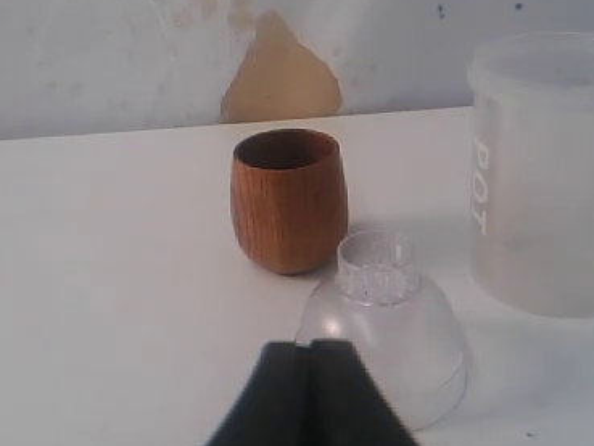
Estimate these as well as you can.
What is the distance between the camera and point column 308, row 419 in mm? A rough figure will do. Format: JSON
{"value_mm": 96}
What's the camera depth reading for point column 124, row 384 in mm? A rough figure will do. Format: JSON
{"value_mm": 414}
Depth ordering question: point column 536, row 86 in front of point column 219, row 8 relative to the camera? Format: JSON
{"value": true}
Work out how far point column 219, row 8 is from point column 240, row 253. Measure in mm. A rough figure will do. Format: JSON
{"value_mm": 239}
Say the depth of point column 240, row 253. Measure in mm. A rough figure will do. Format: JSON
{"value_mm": 519}
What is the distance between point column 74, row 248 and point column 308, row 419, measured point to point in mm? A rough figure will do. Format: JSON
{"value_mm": 461}
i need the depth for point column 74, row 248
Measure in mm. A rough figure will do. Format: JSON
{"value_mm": 532}
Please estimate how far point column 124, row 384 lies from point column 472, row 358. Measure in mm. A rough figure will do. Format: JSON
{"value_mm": 181}
